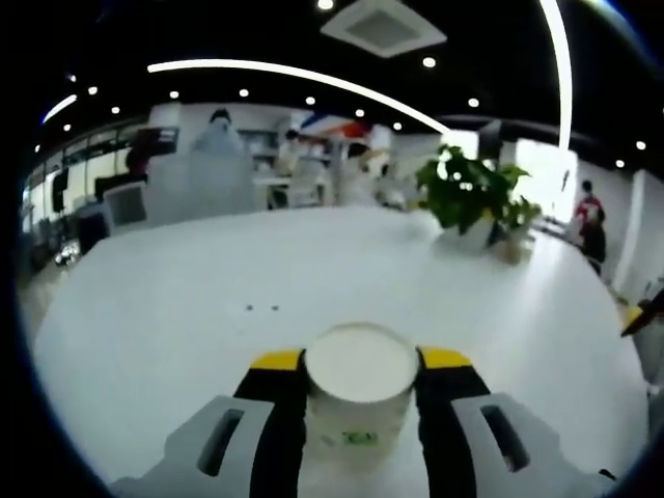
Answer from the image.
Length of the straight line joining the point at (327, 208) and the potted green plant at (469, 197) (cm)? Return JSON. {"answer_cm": 63.6}
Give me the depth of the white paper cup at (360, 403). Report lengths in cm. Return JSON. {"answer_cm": 7.5}
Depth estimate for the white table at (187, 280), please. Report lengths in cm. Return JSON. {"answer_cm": 28.7}
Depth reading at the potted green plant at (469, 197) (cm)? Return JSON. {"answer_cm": 49.3}
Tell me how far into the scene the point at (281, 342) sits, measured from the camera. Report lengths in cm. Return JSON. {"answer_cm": 21.1}
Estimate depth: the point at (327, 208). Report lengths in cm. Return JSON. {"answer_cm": 97.2}
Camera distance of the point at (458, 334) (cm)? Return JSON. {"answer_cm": 24.6}
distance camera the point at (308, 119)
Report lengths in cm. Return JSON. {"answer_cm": 441.8}
